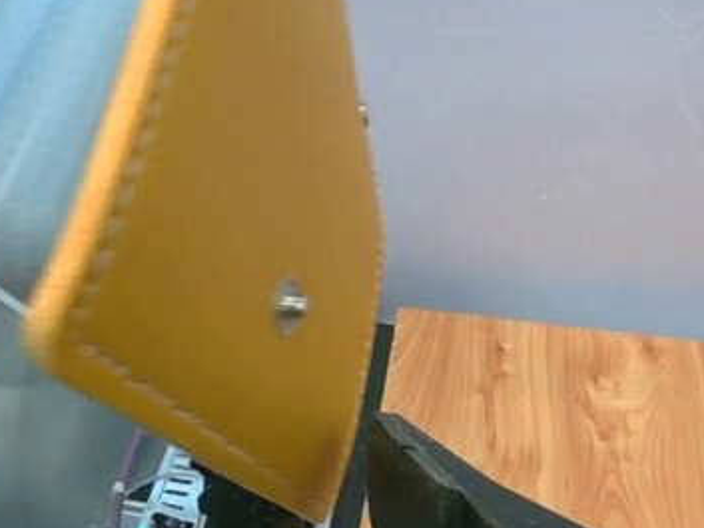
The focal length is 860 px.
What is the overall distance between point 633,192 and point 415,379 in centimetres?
22.5

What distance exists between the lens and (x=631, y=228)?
2.441 ft

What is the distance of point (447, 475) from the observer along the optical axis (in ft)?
0.374

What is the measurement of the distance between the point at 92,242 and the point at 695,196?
27.97 inches

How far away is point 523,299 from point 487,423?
166 mm

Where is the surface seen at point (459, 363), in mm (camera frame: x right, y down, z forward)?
(84, 82, 718)

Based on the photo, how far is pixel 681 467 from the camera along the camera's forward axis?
63.9 cm

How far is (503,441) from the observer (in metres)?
0.651

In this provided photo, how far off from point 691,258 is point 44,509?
1.797 feet

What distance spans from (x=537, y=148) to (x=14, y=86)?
25.78 inches

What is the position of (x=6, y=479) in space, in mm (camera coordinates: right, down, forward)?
(-252, 158, 589)

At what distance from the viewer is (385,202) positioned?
2.493 ft

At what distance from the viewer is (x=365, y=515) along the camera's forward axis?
59.2 centimetres

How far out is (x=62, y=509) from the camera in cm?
57.2

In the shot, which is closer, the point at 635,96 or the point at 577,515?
the point at 577,515

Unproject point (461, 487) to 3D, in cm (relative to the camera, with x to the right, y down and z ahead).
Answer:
(1.3, 2.8, 10.9)

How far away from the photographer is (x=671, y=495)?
61.8cm

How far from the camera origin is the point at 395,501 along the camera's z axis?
0.129 m

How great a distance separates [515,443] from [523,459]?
0.015 metres

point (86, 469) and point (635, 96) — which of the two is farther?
point (635, 96)
